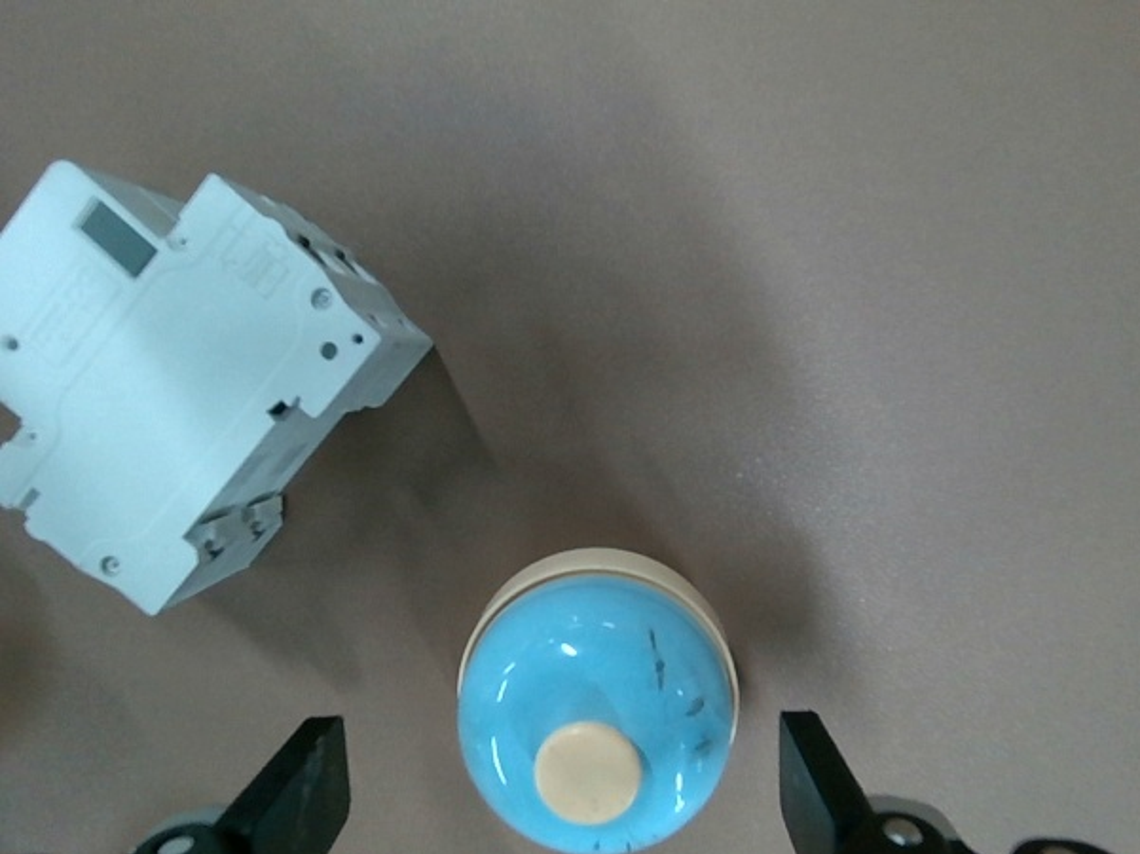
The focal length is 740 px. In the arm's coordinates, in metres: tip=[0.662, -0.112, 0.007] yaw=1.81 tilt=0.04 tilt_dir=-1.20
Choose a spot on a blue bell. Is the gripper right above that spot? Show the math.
Blue bell: at (598, 725)
Spot straight below the gripper: (563, 725)
Error right in the image ≈ 0.010 m
Error up in the image ≈ 0.014 m
Image right, in the arm's axes = (cos(yaw), sin(yaw)) = (cos(1.81), sin(1.81)) = (-0.237, 0.972)
Image up, in the arm's axes = (-sin(yaw), cos(yaw)) = (-0.972, -0.237)
Move = error right × image right + error up × image up = 0.010 × (-0.237, 0.972) + 0.014 × (-0.972, -0.237) = (-0.016, 0.006) m
New position = tip + move = (0.662, -0.112) + (-0.016, 0.006) = (0.646, -0.106) m
Length of the move = √((-0.016)² + 0.006²) = 0.017 m
Lined up (within 0.02 m)? 0.017 < 0.02, so yes
